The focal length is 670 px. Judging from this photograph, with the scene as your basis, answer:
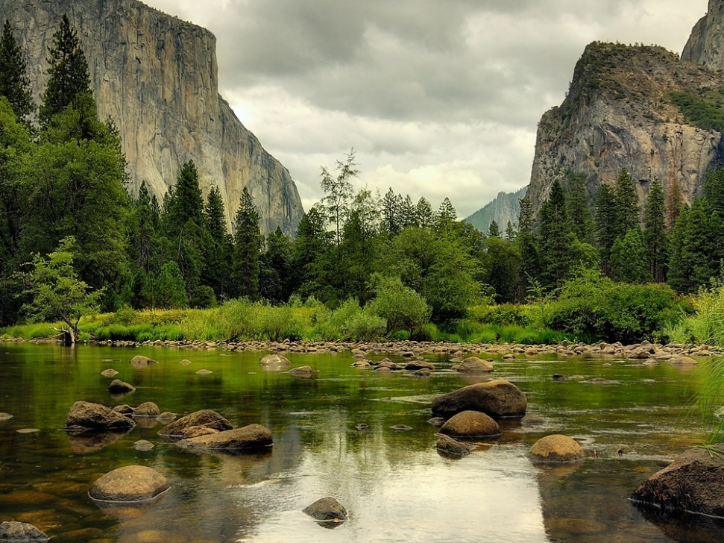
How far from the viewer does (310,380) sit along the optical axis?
21432 millimetres

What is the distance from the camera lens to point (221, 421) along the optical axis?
462 inches

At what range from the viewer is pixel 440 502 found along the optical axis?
7714 mm

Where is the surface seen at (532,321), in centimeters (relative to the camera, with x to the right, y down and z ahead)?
(1140, 344, 4598)

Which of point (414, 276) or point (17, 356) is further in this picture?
point (414, 276)

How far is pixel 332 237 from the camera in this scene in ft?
208

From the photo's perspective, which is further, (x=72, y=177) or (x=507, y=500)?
(x=72, y=177)

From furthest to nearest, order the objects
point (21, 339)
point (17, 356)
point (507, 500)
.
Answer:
1. point (21, 339)
2. point (17, 356)
3. point (507, 500)

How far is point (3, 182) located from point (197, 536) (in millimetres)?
51906

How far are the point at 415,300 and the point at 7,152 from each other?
33.1 meters

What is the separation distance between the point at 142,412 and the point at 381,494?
737cm

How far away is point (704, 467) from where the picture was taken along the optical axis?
304 inches

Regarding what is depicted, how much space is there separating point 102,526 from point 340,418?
25.0 feet

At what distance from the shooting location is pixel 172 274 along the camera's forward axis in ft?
231

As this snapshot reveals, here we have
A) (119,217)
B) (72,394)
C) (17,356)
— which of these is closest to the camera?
(72,394)

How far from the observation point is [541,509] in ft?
24.6

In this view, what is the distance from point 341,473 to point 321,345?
30.1 m

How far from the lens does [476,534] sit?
664 centimetres

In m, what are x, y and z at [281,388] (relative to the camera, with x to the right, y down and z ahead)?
(-2.36, 3.40, 19.28)

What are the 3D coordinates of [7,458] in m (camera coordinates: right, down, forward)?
(-5.21, 2.75, 9.51)

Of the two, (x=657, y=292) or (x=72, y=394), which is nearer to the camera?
(x=72, y=394)

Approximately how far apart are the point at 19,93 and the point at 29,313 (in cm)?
2474

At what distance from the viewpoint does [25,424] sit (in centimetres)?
1249
